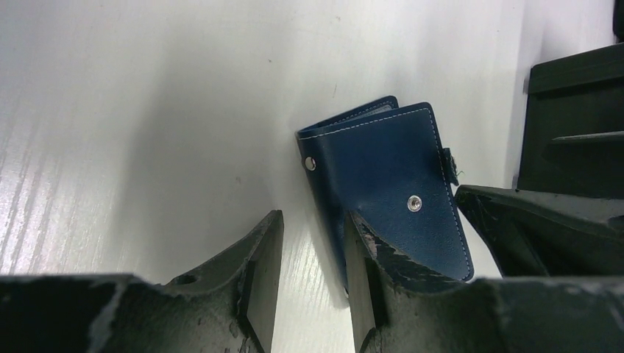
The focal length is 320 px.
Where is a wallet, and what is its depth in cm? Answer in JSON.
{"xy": [380, 165], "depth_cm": 16.4}
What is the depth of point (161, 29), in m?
0.12
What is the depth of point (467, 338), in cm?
3.6
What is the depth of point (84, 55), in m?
0.11
